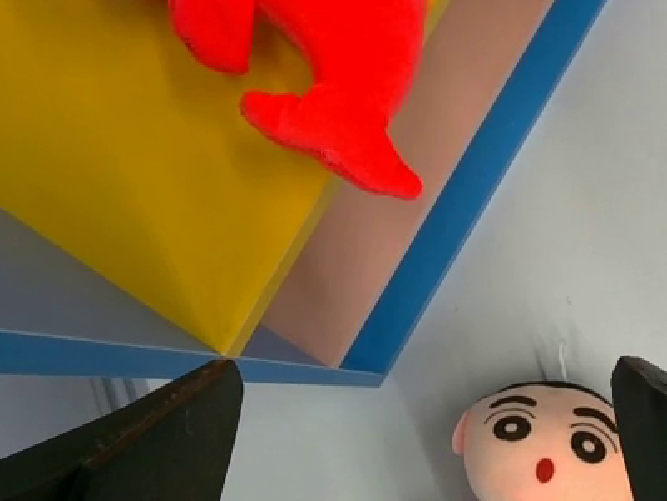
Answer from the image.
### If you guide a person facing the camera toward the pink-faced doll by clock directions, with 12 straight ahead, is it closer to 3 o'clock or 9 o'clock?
9 o'clock.

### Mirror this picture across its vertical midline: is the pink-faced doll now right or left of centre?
Left.

